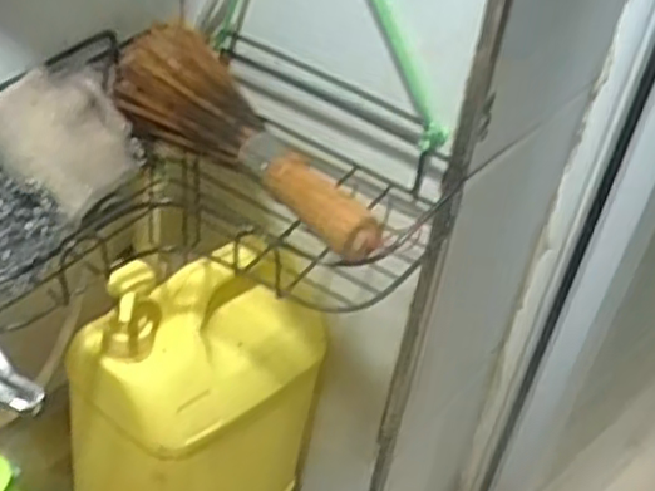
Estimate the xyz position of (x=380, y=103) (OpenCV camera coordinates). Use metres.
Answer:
(0.033, -0.088, 0.552)

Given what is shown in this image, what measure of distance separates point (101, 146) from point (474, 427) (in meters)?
0.598

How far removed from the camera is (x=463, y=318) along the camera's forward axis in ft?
2.782

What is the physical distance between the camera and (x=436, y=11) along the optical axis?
81.7 cm

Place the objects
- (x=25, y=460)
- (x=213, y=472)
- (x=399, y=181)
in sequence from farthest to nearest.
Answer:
(x=25, y=460)
(x=213, y=472)
(x=399, y=181)

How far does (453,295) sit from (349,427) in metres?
0.169

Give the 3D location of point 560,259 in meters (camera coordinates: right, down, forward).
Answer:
(0.227, 0.015, 0.845)

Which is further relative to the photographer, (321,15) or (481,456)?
(481,456)

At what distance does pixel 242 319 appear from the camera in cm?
62.5

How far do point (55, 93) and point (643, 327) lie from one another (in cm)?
134.2

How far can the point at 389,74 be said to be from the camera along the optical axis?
53.4cm

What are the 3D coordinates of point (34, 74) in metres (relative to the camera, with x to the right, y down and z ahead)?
(-0.181, -0.104, 0.536)

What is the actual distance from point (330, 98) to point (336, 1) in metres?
0.064

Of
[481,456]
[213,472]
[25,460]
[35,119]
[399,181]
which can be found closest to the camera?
[35,119]

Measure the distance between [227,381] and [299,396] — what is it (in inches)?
3.86

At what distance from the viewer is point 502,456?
42.61 inches

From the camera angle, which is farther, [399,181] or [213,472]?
[213,472]

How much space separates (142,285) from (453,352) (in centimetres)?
42.8

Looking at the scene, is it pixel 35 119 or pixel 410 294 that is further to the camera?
pixel 410 294

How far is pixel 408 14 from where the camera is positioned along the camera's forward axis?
824 millimetres

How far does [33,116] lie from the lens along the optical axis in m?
0.514

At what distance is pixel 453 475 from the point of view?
1024 millimetres

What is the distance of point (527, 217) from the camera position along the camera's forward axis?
31.03 inches
